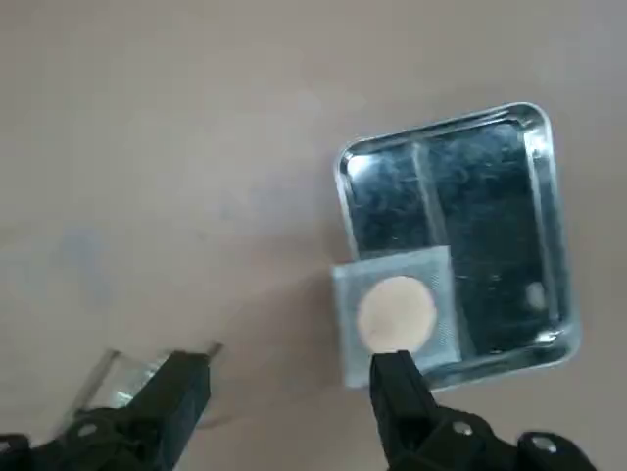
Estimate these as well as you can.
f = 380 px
The tray at pixel <443, 127> appears at a camera distance of 36.7 centimetres.
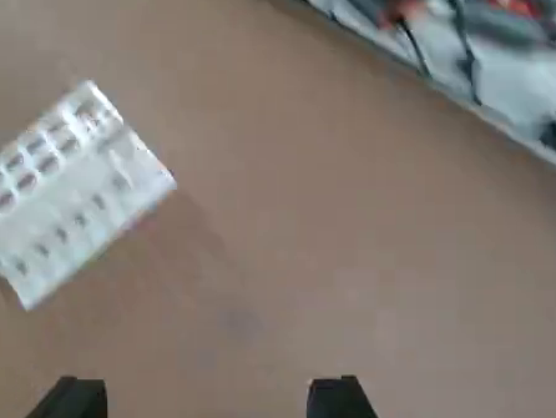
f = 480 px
The white rack at pixel <50, 210> appears at a camera distance of 50.6 centimetres.
